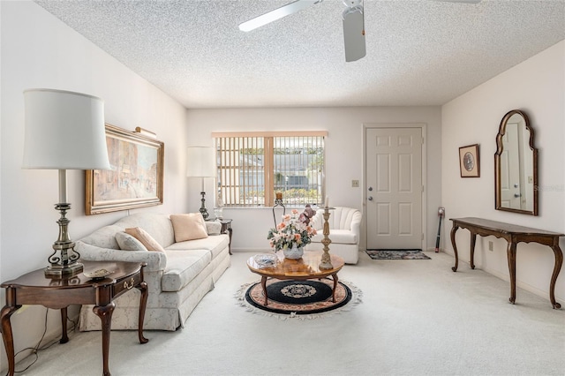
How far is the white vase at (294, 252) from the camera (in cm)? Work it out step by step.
Endpoints: (283, 251), (303, 251)
Real span: about 21.2 cm
Apparent span = 303 - 283 = 20 px
Focal length: about 290 px
Distance = focal length * real span / apparent span = 290 * 21.2 / 20 = 307.4 cm
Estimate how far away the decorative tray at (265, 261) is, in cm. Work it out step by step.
Endpoints: (254, 260), (277, 260)
Real span: about 24.5 cm
Apparent span = 277 - 254 = 23 px
Distance = focal length * real span / apparent span = 290 * 24.5 / 23 = 308.9 cm
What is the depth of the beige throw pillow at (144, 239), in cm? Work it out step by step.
Endpoints: (130, 227), (162, 252)
Real span: about 36.3 cm
Apparent span = sqrt((162 - 130)^2 + (252 - 227)^2) = 41 px
Distance = focal length * real span / apparent span = 290 * 36.3 / 41 = 256.8 cm
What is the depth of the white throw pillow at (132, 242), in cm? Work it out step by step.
Endpoints: (115, 233), (147, 250)
Real span: about 30.4 cm
Apparent span = sqrt((147 - 115)^2 + (250 - 233)^2) = 36 px
Distance = focal length * real span / apparent span = 290 * 30.4 / 36 = 244.9 cm
